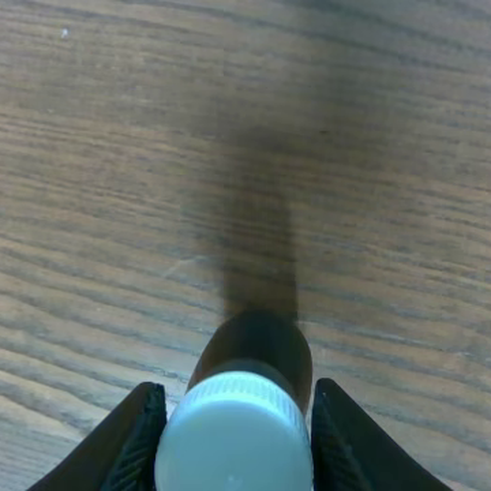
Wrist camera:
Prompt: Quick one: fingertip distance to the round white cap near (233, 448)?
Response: I'd put it at 1.0 in.

